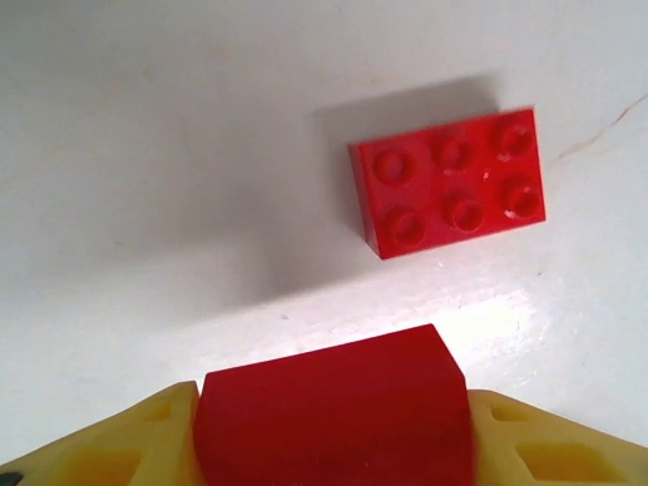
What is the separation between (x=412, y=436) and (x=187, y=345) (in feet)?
0.293

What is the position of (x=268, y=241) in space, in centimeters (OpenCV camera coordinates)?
(-1.6, -0.1, 14.7)

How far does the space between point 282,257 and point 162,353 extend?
4.7 centimetres

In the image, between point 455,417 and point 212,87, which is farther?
point 212,87

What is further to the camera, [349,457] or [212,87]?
[212,87]

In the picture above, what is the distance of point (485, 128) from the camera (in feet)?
0.419

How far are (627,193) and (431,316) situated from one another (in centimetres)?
7.5

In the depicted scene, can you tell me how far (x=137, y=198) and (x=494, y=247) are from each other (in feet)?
0.357

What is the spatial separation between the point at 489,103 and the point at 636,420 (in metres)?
0.127

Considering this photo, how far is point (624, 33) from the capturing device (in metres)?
0.145

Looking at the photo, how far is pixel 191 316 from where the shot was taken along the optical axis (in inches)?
5.86

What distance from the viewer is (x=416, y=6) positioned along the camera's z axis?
13.7 centimetres

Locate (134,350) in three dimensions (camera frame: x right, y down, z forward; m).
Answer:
(-0.057, 0.032, 0.149)

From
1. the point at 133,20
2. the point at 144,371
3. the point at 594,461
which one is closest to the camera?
the point at 594,461

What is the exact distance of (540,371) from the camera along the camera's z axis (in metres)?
0.167

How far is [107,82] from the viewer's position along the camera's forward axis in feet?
0.435

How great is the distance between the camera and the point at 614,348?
16.8 centimetres

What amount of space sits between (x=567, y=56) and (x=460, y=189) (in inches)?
2.27

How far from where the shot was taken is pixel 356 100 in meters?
0.141

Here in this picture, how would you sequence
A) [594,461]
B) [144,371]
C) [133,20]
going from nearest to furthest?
[594,461], [133,20], [144,371]

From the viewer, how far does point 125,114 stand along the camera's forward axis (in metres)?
0.135

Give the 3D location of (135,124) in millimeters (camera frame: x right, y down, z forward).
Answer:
(-52, -33, 136)
